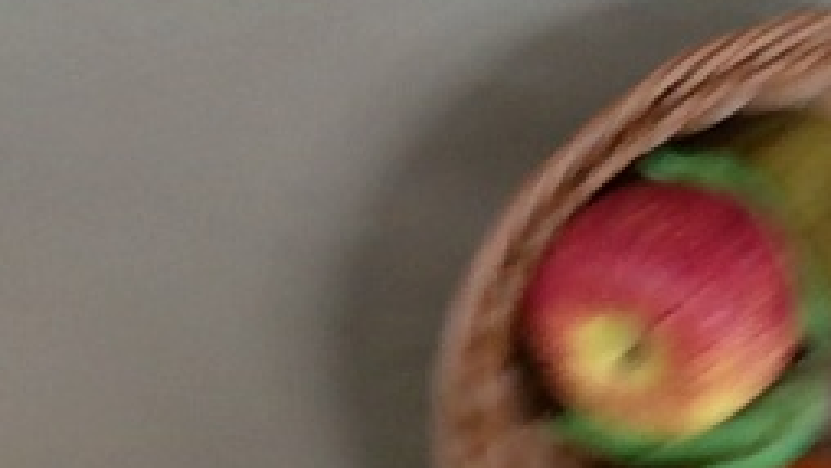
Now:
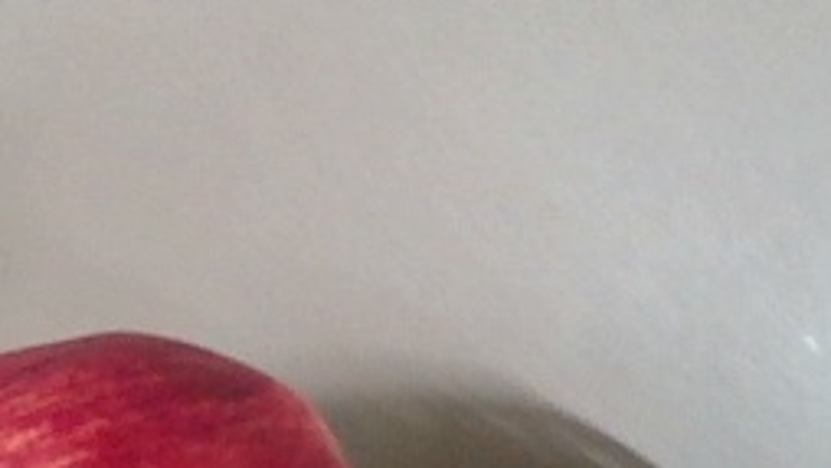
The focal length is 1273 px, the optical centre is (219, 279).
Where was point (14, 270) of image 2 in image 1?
[218, 14]
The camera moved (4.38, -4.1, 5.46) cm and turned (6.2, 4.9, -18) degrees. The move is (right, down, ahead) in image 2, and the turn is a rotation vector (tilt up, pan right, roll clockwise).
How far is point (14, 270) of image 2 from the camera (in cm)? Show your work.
Same point in image 1: (218, 14)
Lens distortion: small
With the camera's turn undone = (218, 14) rotated by (-6.2, -4.9, 18) degrees = (171, 148)
Parallax in x = 171 − 14 = 157 px
Pixels from centre = 171 − 219 = -48 px
Depth = (focal length × move right − pixels from centre × move ahead) ÷ parallax = (1273 × 4.38 − (-48) × 5.46) ÷ 157 = (5575.74 − (-262.08)) ÷ 157 = 5837.82 ÷ 157 = 37.2 cm
